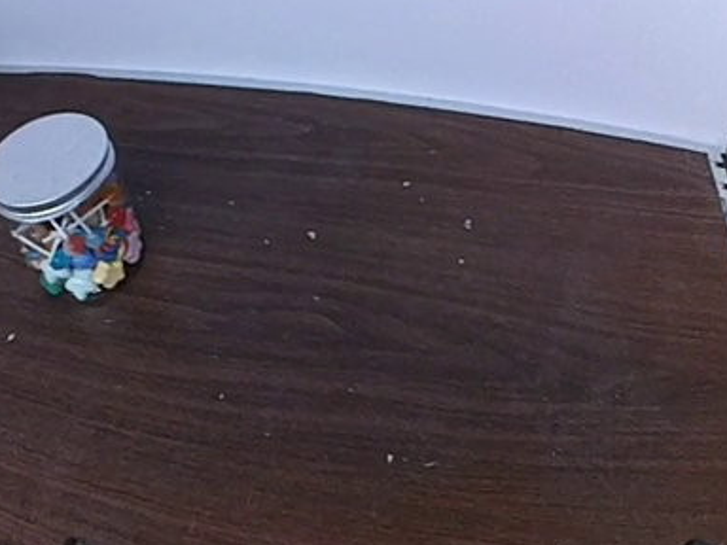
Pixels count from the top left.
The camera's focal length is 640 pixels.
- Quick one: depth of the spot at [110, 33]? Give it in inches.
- 22.2 inches.
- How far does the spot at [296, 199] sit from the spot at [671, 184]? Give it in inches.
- 12.2 inches.
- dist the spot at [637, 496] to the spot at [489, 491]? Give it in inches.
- 3.5 inches.
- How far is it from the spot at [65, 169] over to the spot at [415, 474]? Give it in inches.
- 10.7 inches.
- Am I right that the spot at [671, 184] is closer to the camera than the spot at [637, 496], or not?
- No.
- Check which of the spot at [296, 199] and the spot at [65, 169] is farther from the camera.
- The spot at [296, 199].
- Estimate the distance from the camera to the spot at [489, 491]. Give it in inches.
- 13.5 inches.
